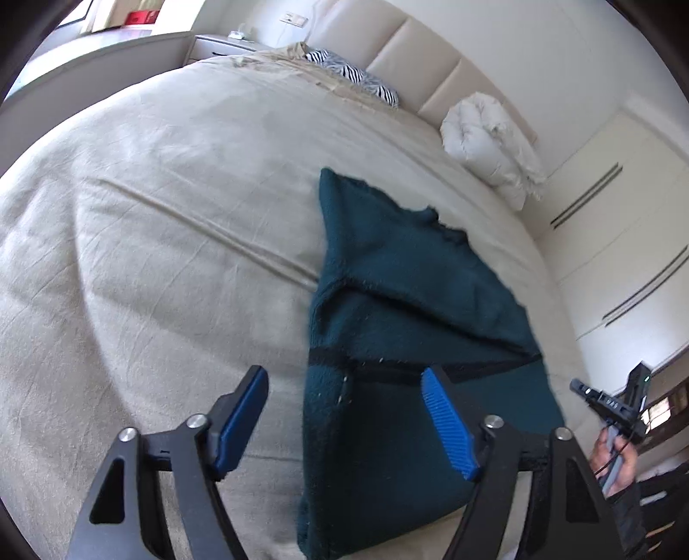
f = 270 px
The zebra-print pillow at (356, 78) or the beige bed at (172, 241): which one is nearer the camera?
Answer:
The beige bed.
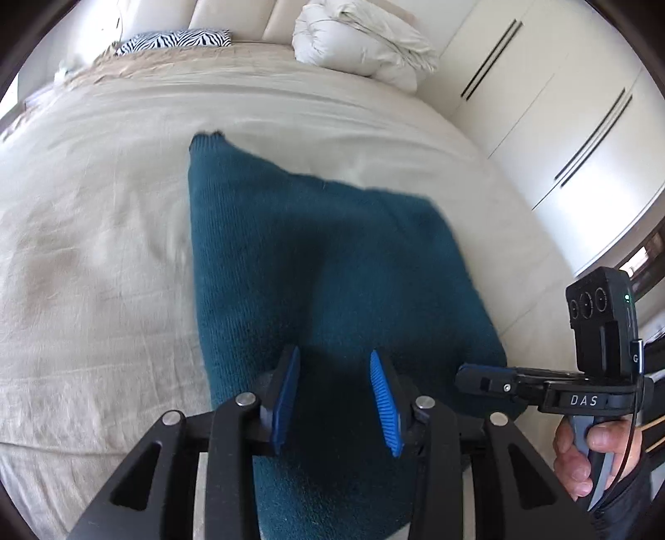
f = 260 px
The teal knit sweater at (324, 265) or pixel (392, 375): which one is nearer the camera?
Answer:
Pixel (392, 375).
